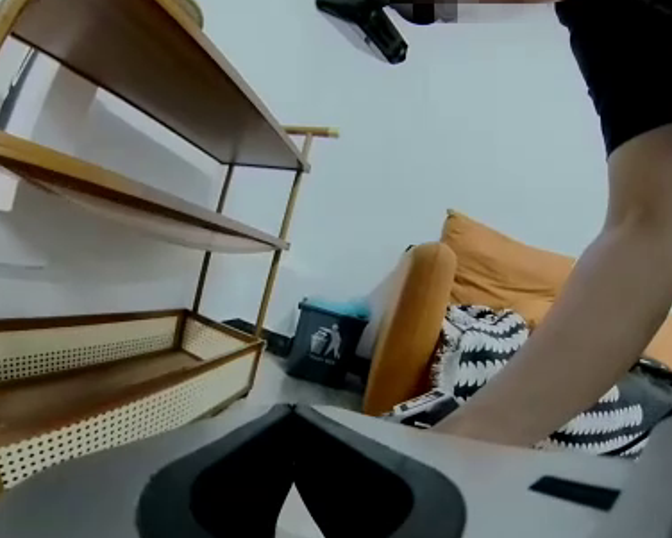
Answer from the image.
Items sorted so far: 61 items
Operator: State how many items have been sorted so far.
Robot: 61 items
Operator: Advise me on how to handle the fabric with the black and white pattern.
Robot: Pinch a loose fold and lift it gently so the fabric doesn't snag.
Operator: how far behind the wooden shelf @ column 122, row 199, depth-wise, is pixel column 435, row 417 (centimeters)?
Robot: About 4.7 centimetres
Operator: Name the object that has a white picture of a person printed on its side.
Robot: A trash bin.
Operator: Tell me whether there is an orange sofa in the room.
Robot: Yes, there is.
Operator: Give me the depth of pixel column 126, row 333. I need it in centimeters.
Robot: About 53.6 centimetres
